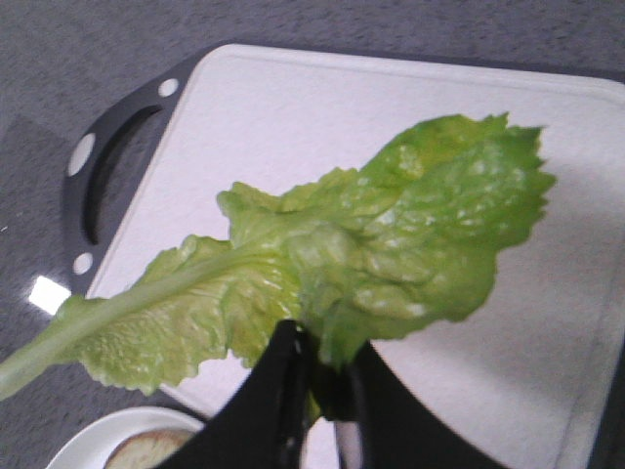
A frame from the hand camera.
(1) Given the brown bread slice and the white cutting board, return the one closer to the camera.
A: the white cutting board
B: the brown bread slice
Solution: A
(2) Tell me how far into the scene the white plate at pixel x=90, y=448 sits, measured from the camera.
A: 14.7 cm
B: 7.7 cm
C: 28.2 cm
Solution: C
